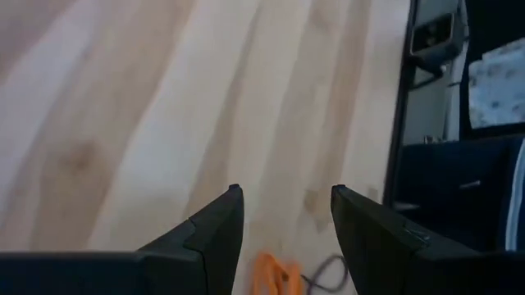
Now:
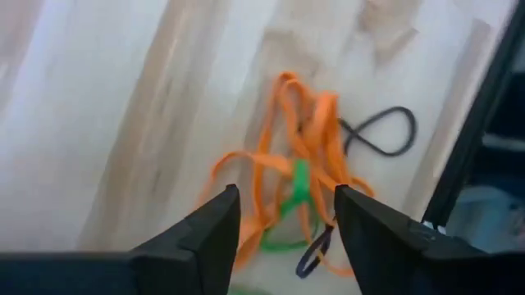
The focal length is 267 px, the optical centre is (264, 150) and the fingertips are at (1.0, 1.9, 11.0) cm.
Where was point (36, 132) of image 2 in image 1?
out of view
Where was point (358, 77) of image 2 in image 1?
[309, 241]
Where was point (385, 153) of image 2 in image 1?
[331, 291]
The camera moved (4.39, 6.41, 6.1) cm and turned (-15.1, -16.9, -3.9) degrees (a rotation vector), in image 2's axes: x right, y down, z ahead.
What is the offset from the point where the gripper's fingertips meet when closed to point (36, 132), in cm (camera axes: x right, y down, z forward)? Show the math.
In image 1: out of view, so can't triangulate
Depth ~ 11.9 cm
Right of the camera = (x - centre x) * depth / focal length = (36 - 264) * 11.9 / 267 = -10.2 cm
Down from the camera = (y - centre y) * depth / focal length = (132 - 150) * 11.9 / 267 = -0.8 cm
Offset = (right, down, depth) - fingertips = (-10.2, -0.8, 11.9) - (1.0, 1.9, 11.0) = (-11.2, -2.7, 0.9) cm
Would closing now pinch that exact spot? no
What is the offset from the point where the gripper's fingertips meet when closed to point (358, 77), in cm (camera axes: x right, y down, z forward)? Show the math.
In image 1: (309, 241)
Lens distortion: small
Without the rotation = (309, 241) rotated by (15.1, 16.9, 3.9) degrees = (388, 177)
Disparity in y = 177 - 77 = 100 px
Pixels from centre = 177 - 150 = 27 px
Depth = (focal length * move down - pixels from centre * move ahead) / disparity = (267 * 6.41 - 27 * 6.1) / 100 = (1711.47 - 164.7) / 100 = 1546.77 / 100 = 15.5 cm
Right of the camera = (x - centre x) * depth / focal length = (358 - 264) * 15.5 / 267 = 5.5 cm
Down from the camera = (y - centre y) * depth / focal length = (77 - 150) * 15.5 / 267 = -4.2 cm
Offset = (right, down, depth) - fingertips = (5.5, -4.2, 15.5) - (1.0, 1.9, 11.0) = (4.5, -6.1, 4.5) cm
Would closing now pinch that exact spot? no
